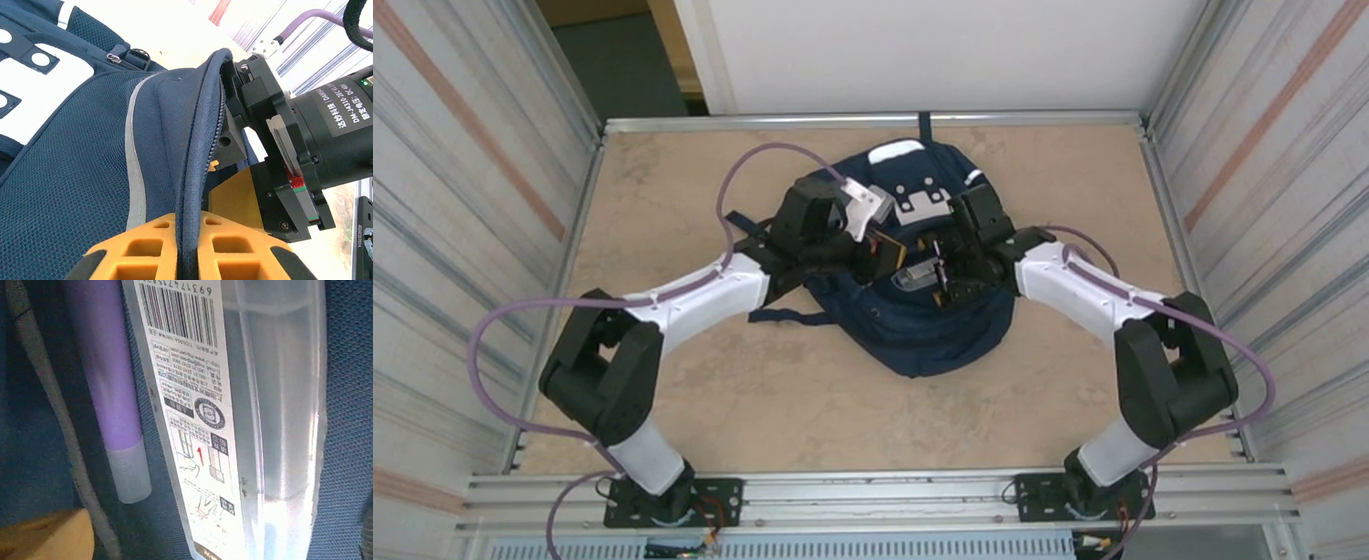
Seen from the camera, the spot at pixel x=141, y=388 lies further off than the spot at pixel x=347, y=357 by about 0.06 metres.
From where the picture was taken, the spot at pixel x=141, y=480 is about 0.15 metres away.
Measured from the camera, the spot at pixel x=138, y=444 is 0.14 metres away.
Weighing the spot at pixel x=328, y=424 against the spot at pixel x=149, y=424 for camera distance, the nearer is the spot at pixel x=328, y=424.
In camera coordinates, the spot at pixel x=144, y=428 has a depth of 0.14 metres.
